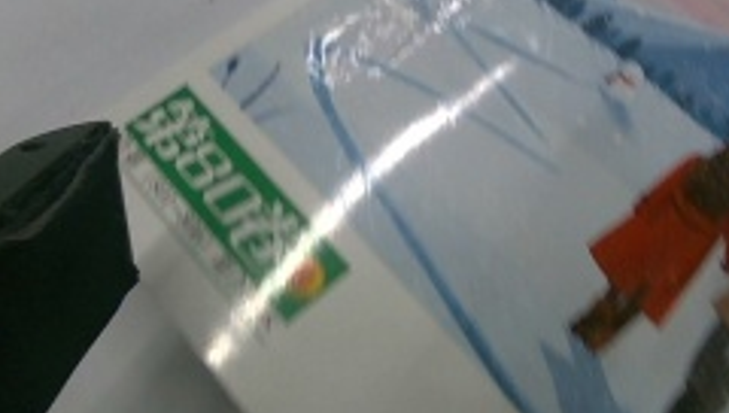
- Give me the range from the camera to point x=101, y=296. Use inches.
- The distance from the camera to point x=101, y=296 is 3.2 inches.
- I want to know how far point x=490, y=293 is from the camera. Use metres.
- Point x=490, y=293 has a depth from the camera of 0.118 metres.
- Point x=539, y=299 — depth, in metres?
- Seen from the camera, point x=539, y=299 lies at a depth of 0.117 metres.
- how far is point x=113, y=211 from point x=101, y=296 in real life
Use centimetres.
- The 3D distance between point x=101, y=296 and point x=113, y=211 comes to 1.0 centimetres.
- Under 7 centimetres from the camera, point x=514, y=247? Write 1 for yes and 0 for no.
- 0
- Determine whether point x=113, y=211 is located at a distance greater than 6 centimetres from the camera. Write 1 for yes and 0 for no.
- 1
